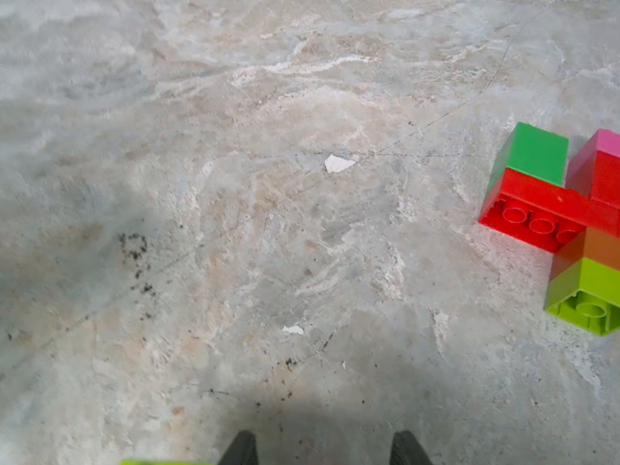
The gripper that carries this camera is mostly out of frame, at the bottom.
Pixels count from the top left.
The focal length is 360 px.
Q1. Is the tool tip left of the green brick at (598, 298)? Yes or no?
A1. Yes

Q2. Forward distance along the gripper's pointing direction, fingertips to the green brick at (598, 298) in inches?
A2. Approx. 3.8 in

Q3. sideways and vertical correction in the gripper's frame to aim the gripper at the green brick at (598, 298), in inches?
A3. 5.8 in right, 0.8 in down

